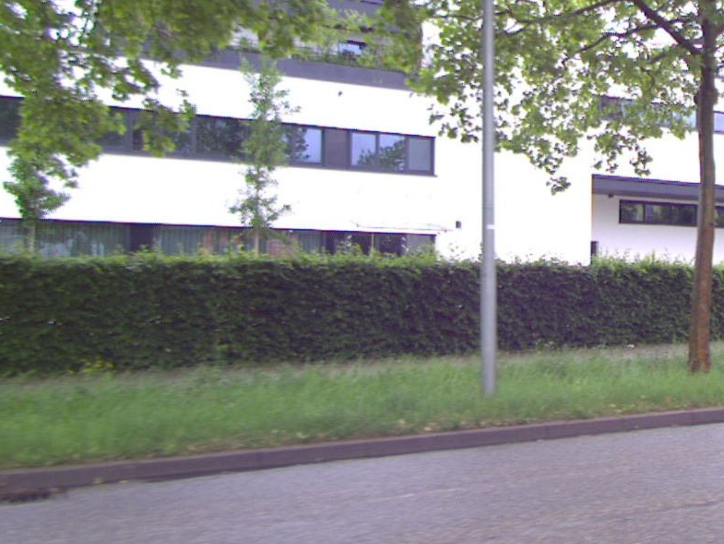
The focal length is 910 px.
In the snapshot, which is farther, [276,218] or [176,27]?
[276,218]

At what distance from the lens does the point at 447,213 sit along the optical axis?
102 ft

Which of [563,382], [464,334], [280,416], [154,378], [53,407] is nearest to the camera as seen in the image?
[280,416]

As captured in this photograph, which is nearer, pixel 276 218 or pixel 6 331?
pixel 6 331

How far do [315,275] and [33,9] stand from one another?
5.49m

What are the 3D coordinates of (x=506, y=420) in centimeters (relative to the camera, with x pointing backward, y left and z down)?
(-942, -152, 149)

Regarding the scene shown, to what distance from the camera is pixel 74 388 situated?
1036 centimetres

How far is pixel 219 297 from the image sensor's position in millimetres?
14914

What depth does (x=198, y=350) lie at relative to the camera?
1450 cm

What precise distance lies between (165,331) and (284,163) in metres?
16.6

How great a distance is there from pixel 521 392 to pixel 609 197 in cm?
2608

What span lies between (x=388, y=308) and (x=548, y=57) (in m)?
5.34

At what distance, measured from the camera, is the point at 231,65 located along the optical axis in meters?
30.0

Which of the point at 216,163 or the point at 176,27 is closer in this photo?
the point at 176,27

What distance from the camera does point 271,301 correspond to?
15003 mm

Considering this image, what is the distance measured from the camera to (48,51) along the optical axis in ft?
47.6

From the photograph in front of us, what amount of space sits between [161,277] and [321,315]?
2.49m

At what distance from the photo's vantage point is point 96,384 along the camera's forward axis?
420 inches

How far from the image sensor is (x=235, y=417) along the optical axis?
358 inches

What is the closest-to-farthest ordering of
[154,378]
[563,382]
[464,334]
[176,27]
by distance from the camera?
[563,382] → [154,378] → [176,27] → [464,334]

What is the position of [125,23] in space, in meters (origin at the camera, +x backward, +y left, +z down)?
(-13.83, 3.27, -3.40)

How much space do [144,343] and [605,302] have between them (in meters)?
8.41

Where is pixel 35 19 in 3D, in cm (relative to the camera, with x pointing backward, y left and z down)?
(-1453, 469, -356)
